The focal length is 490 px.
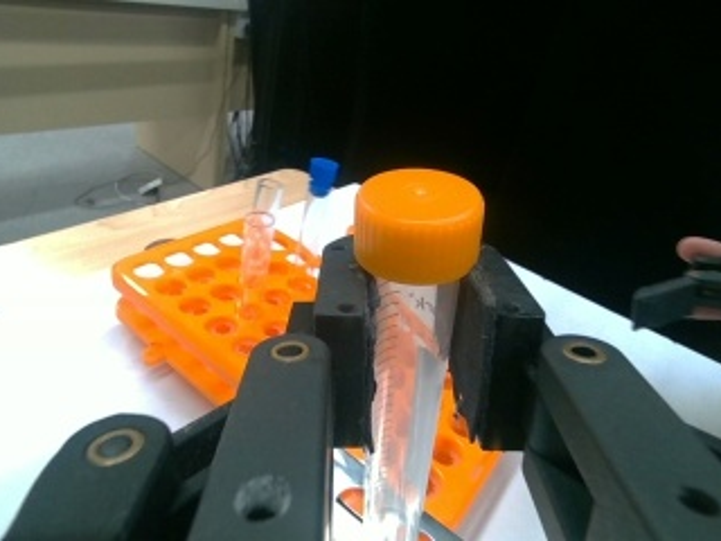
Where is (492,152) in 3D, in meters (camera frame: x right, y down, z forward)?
(0.303, -0.272, 1.129)

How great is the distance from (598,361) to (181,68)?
1.752 m

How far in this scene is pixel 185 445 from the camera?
6.8 centimetres

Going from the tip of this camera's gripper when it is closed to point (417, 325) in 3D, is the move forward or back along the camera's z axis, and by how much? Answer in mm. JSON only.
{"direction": "back", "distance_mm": 20}

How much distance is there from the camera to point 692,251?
12.91 inches

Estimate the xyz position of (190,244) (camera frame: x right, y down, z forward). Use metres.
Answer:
(-0.117, -0.018, 0.334)

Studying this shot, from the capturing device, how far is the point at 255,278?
10.61 inches

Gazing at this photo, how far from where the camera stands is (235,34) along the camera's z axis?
5.261ft

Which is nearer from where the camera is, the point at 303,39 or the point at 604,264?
the point at 604,264

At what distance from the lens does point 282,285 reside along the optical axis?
0.318 m

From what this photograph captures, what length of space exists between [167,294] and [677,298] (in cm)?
30.4

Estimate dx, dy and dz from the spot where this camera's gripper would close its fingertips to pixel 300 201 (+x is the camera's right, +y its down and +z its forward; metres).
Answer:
(-0.077, -0.081, 0.451)

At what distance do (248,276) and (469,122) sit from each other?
1.000m

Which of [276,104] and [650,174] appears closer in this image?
[650,174]

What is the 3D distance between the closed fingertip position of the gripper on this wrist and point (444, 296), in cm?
2.3

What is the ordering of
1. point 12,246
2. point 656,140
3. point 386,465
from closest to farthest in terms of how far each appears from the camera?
point 386,465 → point 12,246 → point 656,140

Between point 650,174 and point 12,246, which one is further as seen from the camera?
point 650,174

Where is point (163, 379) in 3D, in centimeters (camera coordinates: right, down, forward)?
(-11.9, 6.6, 29.4)

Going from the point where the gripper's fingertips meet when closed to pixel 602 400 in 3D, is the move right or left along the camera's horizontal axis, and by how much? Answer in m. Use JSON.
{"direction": "right", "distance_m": 0.023}

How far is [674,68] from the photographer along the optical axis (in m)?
0.855

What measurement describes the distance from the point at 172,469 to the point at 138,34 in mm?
1659

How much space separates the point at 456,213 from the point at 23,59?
1.553 metres

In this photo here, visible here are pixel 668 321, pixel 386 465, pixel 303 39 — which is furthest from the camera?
pixel 303 39

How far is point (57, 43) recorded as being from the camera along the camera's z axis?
50.42 inches

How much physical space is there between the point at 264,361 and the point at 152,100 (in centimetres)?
171.8

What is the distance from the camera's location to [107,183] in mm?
1835

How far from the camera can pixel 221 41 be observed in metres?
1.615
